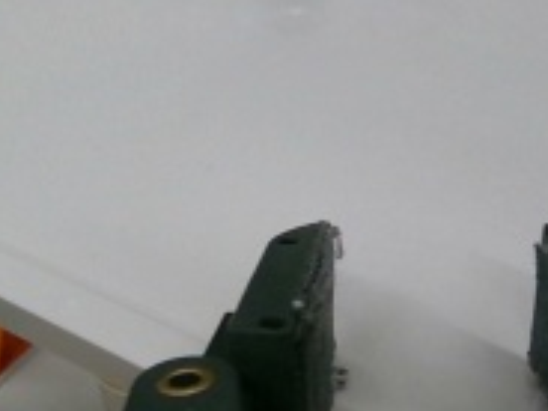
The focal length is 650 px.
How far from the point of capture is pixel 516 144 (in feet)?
0.502

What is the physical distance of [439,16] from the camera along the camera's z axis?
20.6 centimetres

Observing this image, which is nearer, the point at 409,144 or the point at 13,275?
the point at 13,275

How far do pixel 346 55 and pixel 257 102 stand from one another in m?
0.034

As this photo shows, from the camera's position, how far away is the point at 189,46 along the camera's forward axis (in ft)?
0.664

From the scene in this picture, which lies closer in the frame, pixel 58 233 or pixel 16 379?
pixel 58 233

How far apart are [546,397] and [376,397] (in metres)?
0.027

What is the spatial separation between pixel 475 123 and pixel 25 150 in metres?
0.110

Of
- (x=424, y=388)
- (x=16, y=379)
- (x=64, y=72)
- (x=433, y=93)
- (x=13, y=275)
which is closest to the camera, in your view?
(x=424, y=388)

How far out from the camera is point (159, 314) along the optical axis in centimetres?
12.2

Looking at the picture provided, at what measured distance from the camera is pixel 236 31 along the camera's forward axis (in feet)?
0.683

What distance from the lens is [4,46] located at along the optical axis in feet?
0.692

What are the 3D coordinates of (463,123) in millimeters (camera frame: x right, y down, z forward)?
(48, -21, 162)

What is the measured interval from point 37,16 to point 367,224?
14.3 centimetres

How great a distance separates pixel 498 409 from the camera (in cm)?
9.8

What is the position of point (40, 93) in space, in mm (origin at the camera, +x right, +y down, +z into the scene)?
(-61, -29, 187)

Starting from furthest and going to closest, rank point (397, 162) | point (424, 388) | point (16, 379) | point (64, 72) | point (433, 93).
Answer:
1. point (16, 379)
2. point (64, 72)
3. point (433, 93)
4. point (397, 162)
5. point (424, 388)

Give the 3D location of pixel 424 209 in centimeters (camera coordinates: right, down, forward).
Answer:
(3.3, 0.1, 13.9)

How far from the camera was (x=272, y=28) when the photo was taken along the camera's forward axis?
0.208 meters

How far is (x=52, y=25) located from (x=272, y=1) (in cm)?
6.9

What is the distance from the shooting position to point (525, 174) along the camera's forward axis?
144 millimetres

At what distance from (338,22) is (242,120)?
59 mm

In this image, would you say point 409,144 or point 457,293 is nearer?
point 457,293
